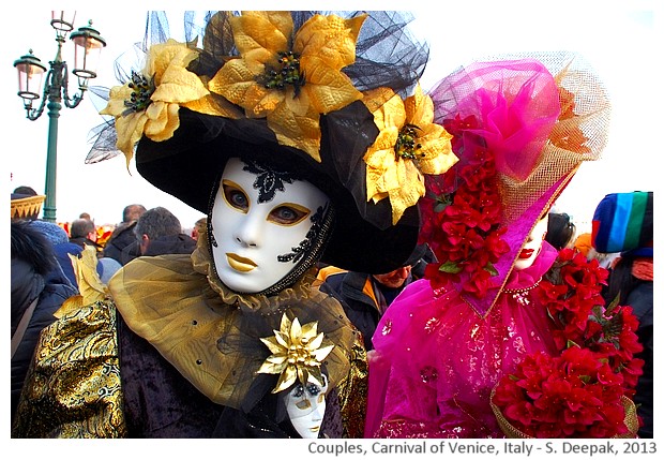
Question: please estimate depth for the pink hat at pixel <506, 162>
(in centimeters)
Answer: Maybe 161 centimeters.

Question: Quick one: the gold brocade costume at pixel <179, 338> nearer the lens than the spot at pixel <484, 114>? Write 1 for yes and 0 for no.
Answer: 1

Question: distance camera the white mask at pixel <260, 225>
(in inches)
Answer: The camera is 55 inches from the white mask at pixel <260, 225>.

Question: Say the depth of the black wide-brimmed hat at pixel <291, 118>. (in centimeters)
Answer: 132 centimeters or so.

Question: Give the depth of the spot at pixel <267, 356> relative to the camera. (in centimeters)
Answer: Its depth is about 136 centimeters.

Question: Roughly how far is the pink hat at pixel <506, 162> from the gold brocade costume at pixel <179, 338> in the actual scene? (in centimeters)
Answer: 73 centimeters or so.

